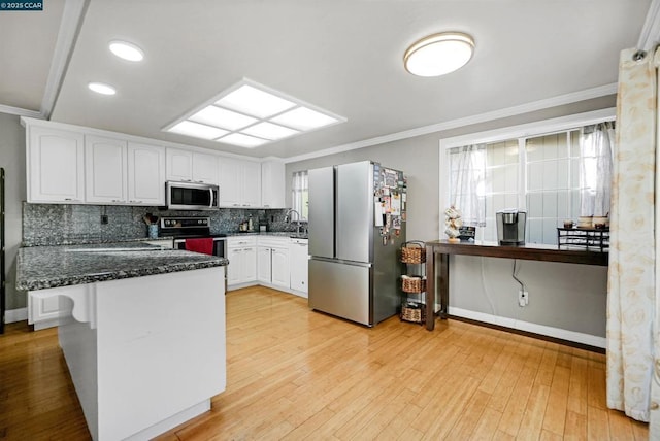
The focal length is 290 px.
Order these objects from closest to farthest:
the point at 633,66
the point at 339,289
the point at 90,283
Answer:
1. the point at 90,283
2. the point at 633,66
3. the point at 339,289

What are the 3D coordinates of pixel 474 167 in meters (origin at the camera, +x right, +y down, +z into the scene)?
(1.65, -0.61, 3.25)

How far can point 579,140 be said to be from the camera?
105 inches

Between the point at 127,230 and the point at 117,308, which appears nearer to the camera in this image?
the point at 117,308

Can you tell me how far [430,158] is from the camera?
11.5 feet

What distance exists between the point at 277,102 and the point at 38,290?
215 cm

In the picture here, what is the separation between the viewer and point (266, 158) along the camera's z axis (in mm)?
5270

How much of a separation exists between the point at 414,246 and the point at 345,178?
125 centimetres

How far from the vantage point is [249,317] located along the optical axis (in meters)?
3.35

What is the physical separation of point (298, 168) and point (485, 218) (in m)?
3.24

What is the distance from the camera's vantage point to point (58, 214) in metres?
3.51

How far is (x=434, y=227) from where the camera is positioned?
3467mm

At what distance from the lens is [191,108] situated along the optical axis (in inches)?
112

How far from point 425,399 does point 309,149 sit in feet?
12.5

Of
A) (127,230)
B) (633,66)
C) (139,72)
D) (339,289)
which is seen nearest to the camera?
(633,66)

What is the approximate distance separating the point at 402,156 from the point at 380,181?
86 cm

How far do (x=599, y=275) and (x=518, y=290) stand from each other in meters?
0.65

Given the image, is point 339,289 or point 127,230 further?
point 127,230

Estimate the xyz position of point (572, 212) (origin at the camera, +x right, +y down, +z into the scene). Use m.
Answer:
(2.30, -0.07, 2.71)

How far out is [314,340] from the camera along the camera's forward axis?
276 cm

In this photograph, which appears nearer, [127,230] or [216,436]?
[216,436]

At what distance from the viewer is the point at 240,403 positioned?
5.96ft

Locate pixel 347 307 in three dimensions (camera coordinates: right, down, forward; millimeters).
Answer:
(193, 990, 3244)
